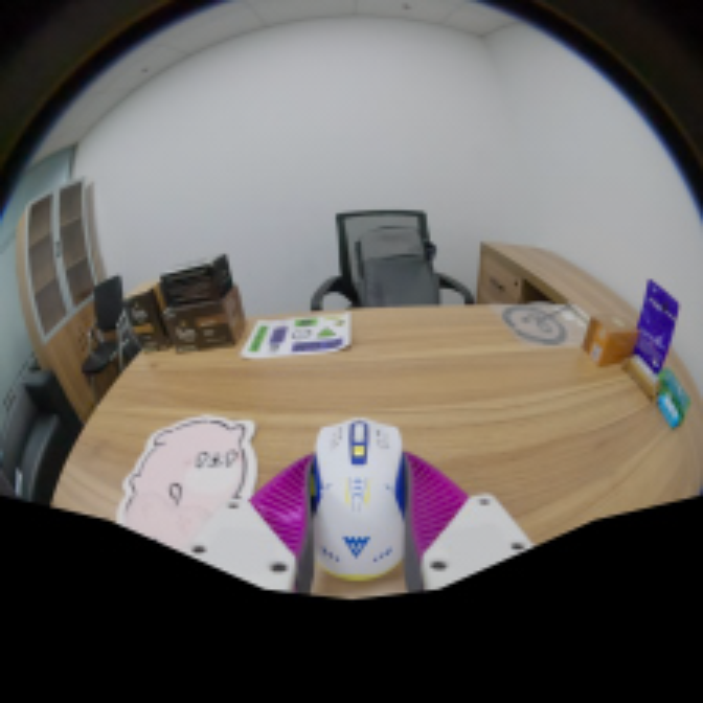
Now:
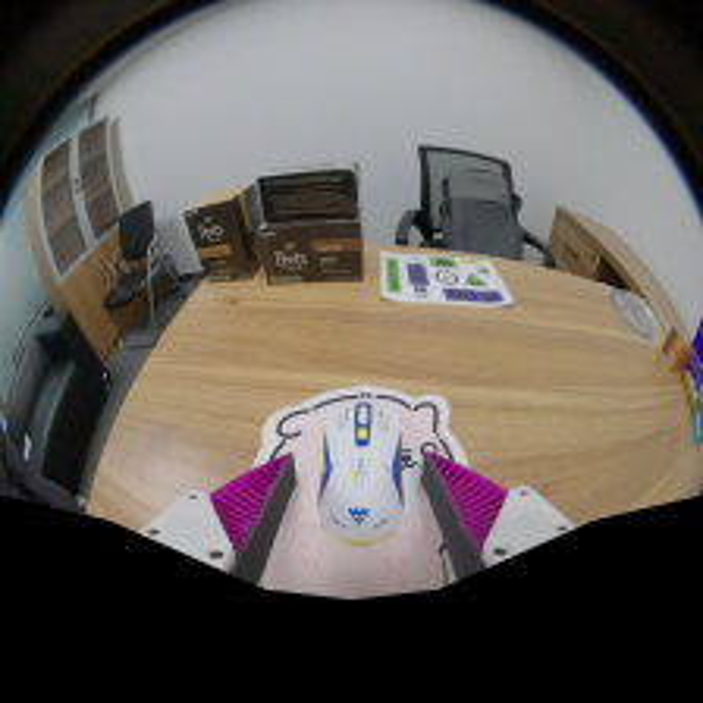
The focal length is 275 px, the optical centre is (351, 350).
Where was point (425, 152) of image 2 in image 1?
[342, 219]
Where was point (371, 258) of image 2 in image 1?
[248, 327]
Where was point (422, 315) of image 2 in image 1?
[266, 366]
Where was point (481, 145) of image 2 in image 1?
[405, 200]
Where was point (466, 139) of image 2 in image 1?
[389, 197]
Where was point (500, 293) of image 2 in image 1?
[342, 339]
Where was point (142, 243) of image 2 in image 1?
[114, 315]
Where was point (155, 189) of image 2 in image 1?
[123, 264]
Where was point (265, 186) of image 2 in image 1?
[165, 281]
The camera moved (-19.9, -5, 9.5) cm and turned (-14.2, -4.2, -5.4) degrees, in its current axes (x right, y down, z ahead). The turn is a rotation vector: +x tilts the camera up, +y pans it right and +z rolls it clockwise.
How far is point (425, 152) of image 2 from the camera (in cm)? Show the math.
Same point in image 1: (342, 219)
Lens distortion: too large to triangulate
Depth by eye ≈ 88.3 cm
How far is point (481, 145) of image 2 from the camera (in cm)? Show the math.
Same point in image 1: (405, 200)
Lens distortion: too large to triangulate
Depth by eye ≈ 102.6 cm
